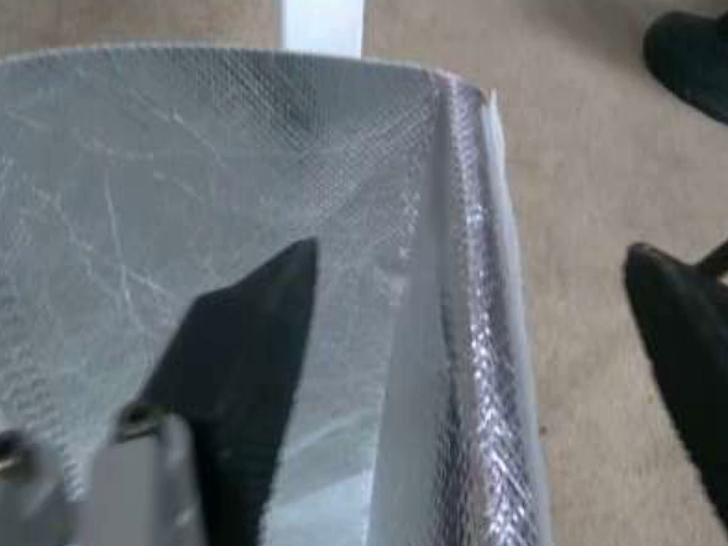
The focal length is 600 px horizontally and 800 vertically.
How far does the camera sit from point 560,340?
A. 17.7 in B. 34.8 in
A
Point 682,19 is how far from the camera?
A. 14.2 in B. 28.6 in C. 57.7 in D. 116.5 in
B
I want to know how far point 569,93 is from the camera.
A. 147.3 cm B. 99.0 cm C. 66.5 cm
C
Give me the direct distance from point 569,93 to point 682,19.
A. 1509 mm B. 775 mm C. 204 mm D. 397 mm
C
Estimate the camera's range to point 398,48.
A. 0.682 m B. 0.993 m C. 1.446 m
A
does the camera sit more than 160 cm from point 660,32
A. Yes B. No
B
